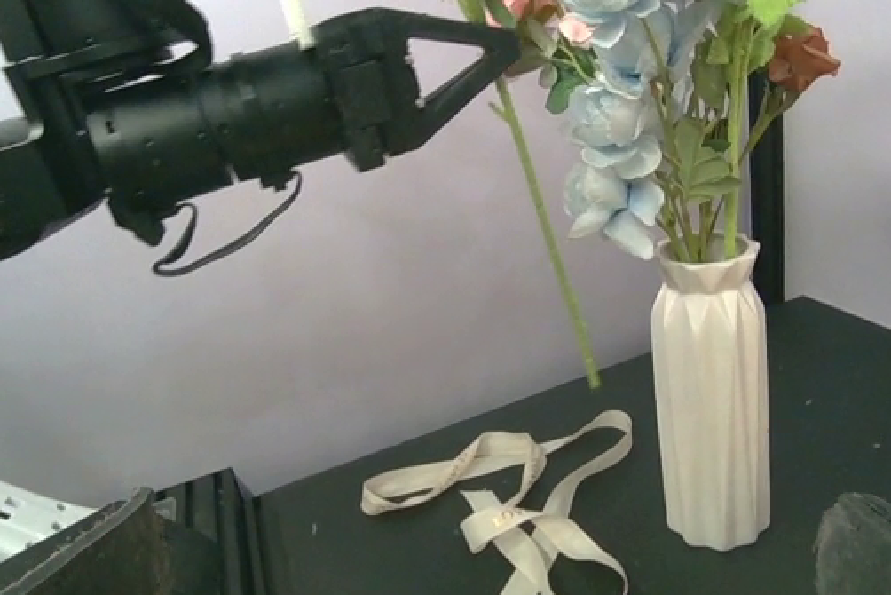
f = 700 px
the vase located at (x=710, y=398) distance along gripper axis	33.7 cm
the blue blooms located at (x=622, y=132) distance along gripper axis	33.2 cm
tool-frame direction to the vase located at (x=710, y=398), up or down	down
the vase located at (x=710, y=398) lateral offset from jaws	15.9 cm to the right
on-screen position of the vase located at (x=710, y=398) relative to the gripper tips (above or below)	above
